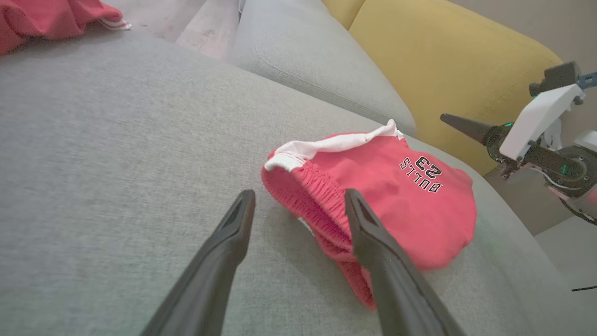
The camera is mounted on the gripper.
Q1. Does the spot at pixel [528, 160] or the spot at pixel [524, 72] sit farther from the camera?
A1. The spot at pixel [524, 72]

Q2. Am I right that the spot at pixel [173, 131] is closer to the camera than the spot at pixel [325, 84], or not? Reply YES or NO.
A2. YES

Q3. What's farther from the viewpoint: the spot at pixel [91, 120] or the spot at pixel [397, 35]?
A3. The spot at pixel [397, 35]

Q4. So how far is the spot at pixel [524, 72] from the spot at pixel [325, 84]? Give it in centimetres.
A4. 51.5 centimetres

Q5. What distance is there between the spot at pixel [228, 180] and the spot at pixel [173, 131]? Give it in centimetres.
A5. 6.2 centimetres

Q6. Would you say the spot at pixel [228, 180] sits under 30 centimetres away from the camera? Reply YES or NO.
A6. YES

